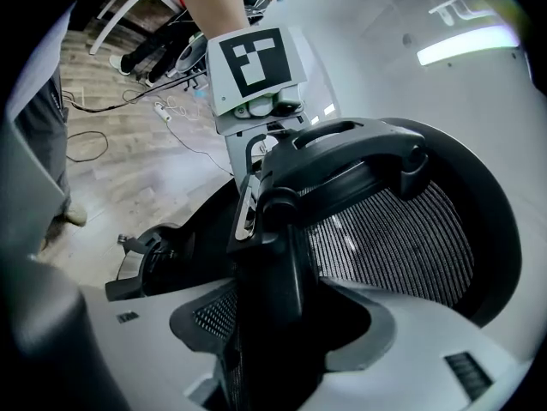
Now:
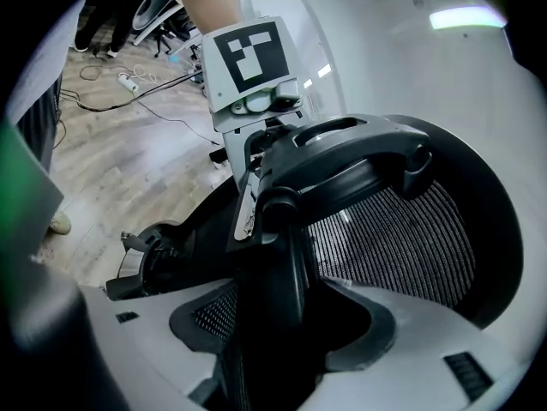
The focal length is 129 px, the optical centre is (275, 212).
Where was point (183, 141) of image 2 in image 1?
[207, 171]
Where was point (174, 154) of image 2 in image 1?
[199, 182]
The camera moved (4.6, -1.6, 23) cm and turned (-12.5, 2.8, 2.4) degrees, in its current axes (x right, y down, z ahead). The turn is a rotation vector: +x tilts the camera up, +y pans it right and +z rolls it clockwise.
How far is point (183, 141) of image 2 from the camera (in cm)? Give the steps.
In image 1: (207, 171)
Lens distortion: too large to triangulate
Depth ~ 150.2 cm
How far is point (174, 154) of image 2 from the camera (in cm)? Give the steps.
In image 1: (199, 182)
Lens distortion: too large to triangulate
Depth ~ 133.5 cm
